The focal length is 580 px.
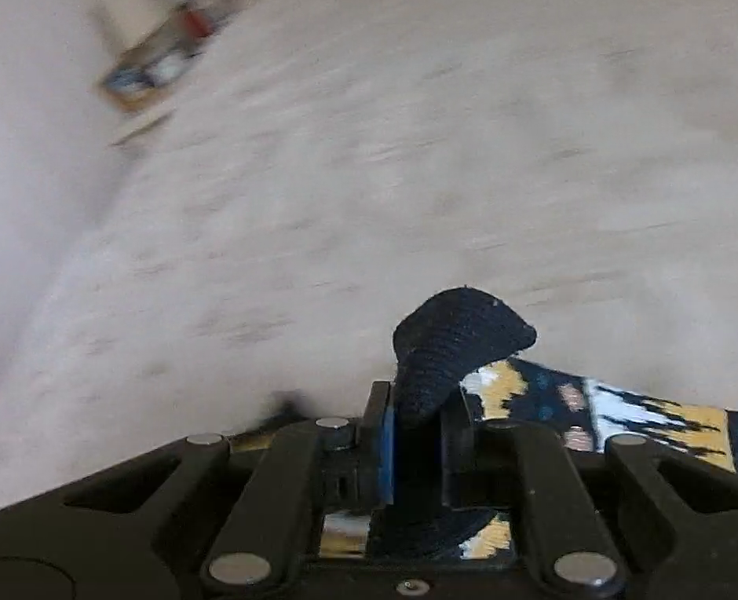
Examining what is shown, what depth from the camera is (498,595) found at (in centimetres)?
5.4

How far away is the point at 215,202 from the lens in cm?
74.6

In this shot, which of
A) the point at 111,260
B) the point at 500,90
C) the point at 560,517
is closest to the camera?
the point at 560,517

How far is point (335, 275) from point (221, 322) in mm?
145

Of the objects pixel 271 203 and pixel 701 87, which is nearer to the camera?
pixel 701 87

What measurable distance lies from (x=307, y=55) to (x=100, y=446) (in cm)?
64.9

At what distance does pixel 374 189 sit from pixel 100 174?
1.228 meters

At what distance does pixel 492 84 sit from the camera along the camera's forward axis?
0.557 metres

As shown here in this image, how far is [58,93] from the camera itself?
1367 mm

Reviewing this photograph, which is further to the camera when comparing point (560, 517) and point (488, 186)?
point (488, 186)

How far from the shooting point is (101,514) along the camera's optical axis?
0.066m

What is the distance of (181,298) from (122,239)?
274 millimetres

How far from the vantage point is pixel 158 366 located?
23.32 inches

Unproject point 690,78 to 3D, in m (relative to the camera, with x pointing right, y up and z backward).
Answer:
(0.252, 0.174, -0.385)

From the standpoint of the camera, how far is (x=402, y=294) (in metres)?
0.433

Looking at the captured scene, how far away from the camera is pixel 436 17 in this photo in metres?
0.720

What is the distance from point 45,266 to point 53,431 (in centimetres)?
86.3

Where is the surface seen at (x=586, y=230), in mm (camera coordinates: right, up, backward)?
(141, 45, -360)

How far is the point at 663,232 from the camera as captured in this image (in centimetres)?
31.6

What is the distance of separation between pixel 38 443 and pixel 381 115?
59.1cm

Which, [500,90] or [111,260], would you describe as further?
[111,260]

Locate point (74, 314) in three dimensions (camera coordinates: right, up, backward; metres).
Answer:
(-0.445, -0.026, -0.798)

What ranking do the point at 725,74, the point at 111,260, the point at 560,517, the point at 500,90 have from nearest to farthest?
the point at 560,517
the point at 725,74
the point at 500,90
the point at 111,260
